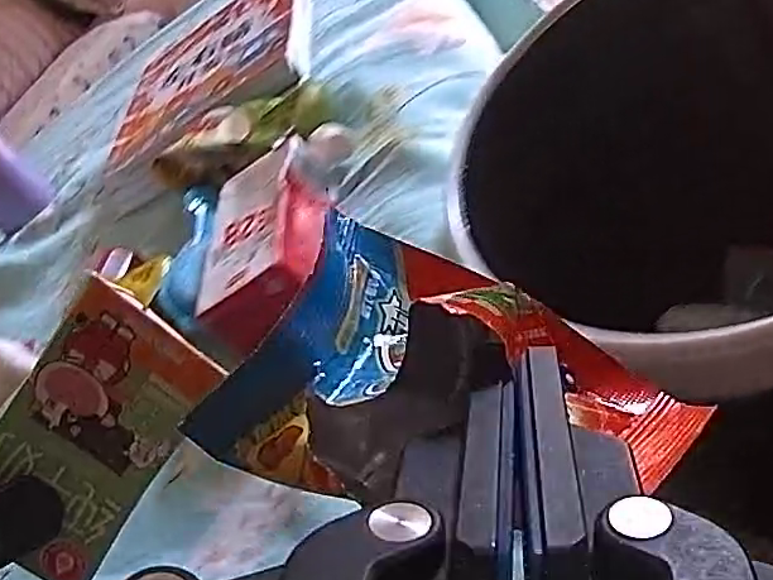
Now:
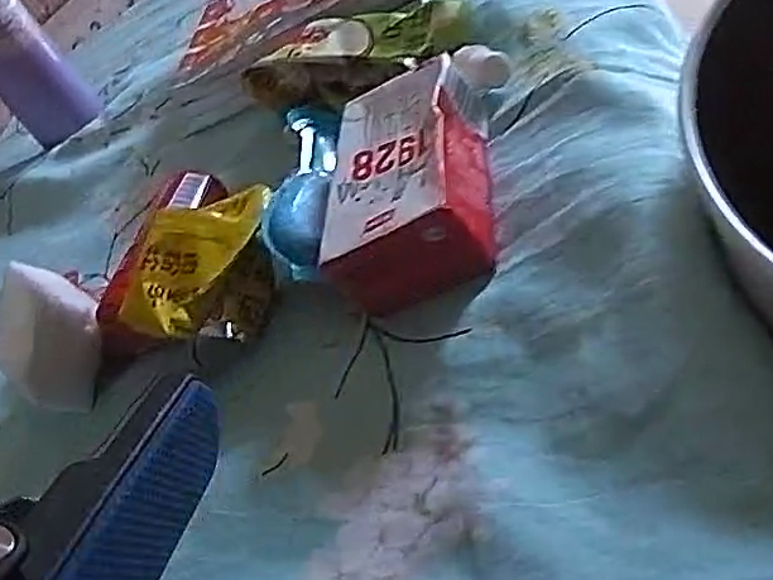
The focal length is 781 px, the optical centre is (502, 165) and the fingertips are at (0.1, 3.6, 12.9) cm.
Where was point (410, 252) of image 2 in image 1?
[259, 302]
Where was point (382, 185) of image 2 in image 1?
[243, 249]
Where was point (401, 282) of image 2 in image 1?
[255, 326]
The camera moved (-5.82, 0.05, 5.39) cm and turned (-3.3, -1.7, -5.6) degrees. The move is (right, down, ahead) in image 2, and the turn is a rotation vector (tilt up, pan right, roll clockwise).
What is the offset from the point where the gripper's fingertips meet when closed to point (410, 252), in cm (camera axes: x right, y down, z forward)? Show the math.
In image 1: (259, 302)
Lens distortion: too large to triangulate
Depth ≈ 23.2 cm
Right of the camera = (x - centre x) · depth / focal length = (410 - 502) · 23.2 / 781 = -2.7 cm
Down from the camera = (y - centre y) · depth / focal length = (252 - 165) · 23.2 / 781 = 2.6 cm
Offset = (right, down, depth) - fingertips = (-2.7, 2.6, 23.2) - (0.1, 3.6, 12.9) = (-2.8, -1.0, 10.3) cm
Would closing now pinch that exact spot? no
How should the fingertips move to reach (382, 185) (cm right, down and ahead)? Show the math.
In image 1: (243, 249)
Lens distortion: too large to triangulate
Depth ≈ 25.3 cm
Right of the camera = (x - centre x) · depth / focal length = (382 - 502) · 25.3 / 781 = -3.9 cm
Down from the camera = (y - centre y) · depth / focal length = (185 - 165) · 25.3 / 781 = 0.6 cm
Offset = (right, down, depth) - fingertips = (-3.9, 0.6, 25.3) - (0.1, 3.6, 12.9) = (-4.0, -3.0, 12.4) cm
Would closing now pinch that exact spot? no
